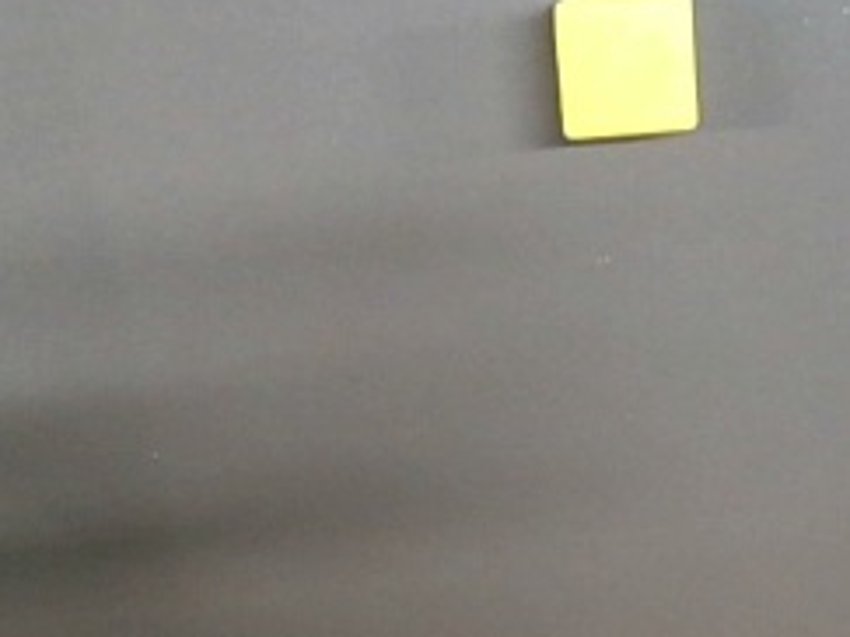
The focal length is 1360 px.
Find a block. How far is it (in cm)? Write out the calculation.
Pixel: (624, 61)
Endpoints: (554, 71), (697, 60)
Apparent span = sqrt((697 - 554)^2 + (71 - 60)^2) = 143 px
True span ≈ 5.2 cm
Depth = focal length * true span / apparent span = 1360 * 5.2 / 143 = 49.5 cm
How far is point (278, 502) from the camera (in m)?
0.587
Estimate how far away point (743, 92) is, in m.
0.535
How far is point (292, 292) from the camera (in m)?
0.559
